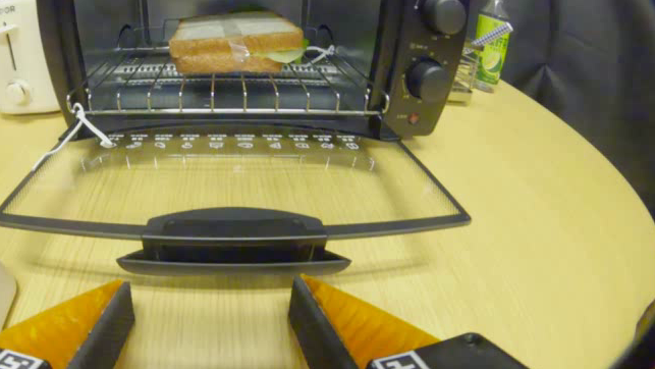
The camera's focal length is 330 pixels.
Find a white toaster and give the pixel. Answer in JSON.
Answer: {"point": [15, 53]}
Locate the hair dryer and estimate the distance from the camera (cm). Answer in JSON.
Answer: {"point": null, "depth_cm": null}
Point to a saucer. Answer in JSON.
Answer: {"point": null}
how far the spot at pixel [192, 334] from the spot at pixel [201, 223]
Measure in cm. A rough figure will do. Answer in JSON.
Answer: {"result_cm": 6}
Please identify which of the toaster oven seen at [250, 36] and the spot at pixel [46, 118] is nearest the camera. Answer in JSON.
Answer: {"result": "toaster oven seen at [250, 36]"}
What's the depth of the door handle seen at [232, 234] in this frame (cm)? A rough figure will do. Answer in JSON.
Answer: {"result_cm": 14}
